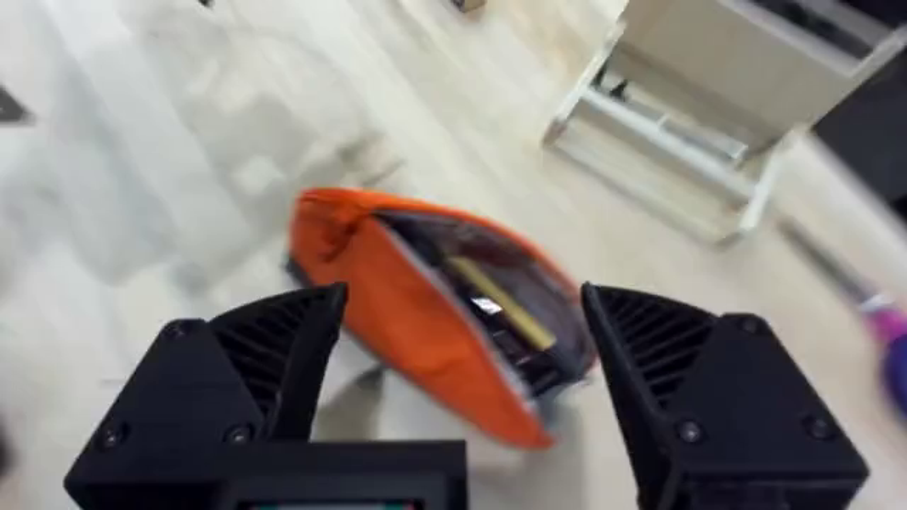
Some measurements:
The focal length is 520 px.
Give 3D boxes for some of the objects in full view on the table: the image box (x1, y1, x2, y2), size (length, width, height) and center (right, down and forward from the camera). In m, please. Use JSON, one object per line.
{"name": "orange pencil case", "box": [291, 188, 595, 448], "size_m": [0.213, 0.102, 0.096], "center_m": [-0.011, 0.031, 0.352]}

